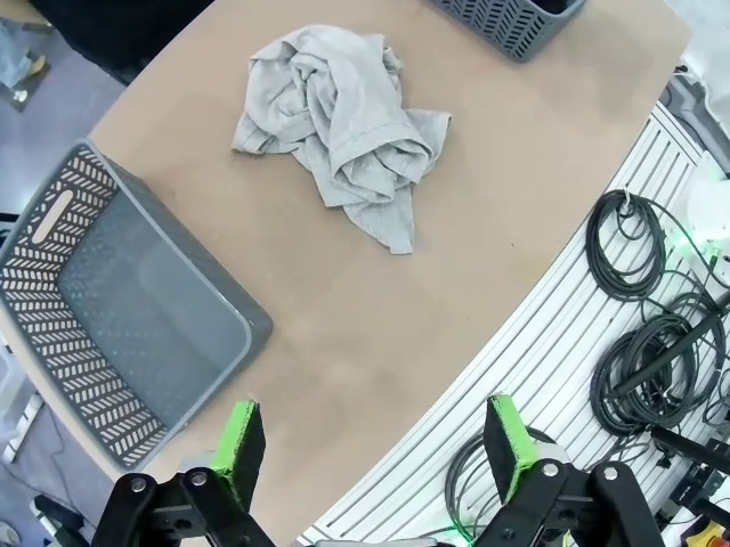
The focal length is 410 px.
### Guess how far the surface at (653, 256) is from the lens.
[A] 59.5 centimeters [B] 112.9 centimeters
A

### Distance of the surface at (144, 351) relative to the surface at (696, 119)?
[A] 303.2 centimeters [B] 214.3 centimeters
B

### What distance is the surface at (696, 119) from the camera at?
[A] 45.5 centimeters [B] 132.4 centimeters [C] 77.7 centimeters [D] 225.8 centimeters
B

